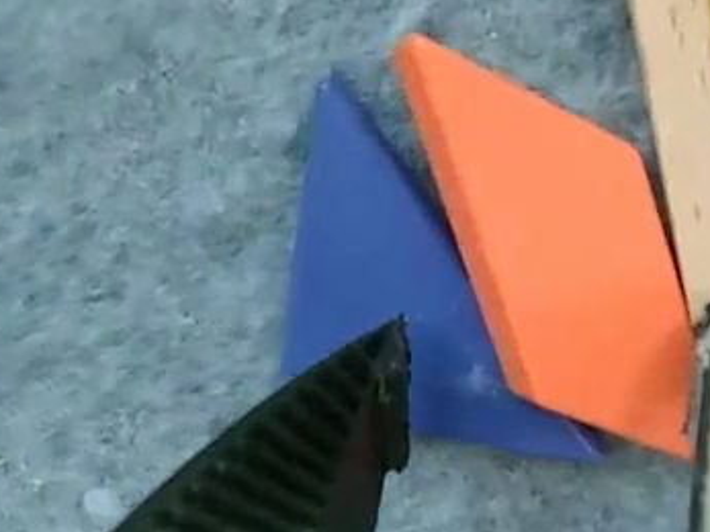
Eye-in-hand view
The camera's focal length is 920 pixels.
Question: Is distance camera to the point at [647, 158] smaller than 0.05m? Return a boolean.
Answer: false

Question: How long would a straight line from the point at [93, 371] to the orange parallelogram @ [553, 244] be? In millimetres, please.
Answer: roughly 75mm

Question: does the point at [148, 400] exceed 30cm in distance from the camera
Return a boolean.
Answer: false

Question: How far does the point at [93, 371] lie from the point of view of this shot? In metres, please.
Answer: roughly 0.148m

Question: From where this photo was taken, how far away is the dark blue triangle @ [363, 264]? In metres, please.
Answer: roughly 0.126m

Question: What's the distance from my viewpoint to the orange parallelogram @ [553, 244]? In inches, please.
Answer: roughly 4.5in

